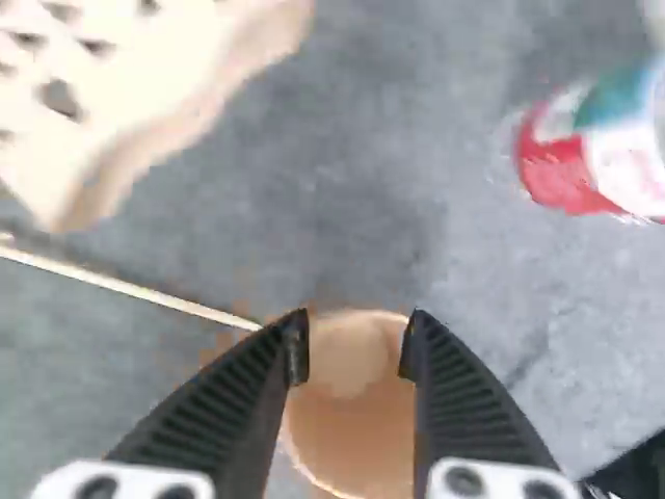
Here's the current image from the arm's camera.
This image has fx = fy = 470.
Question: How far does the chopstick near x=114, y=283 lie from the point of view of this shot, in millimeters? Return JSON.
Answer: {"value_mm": 245}

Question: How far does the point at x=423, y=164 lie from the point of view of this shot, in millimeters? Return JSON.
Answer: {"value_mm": 268}

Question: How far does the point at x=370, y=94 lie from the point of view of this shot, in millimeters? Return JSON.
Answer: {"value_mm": 259}

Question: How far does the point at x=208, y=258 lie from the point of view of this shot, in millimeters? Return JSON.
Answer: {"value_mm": 253}

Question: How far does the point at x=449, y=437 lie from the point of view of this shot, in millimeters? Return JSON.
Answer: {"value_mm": 86}

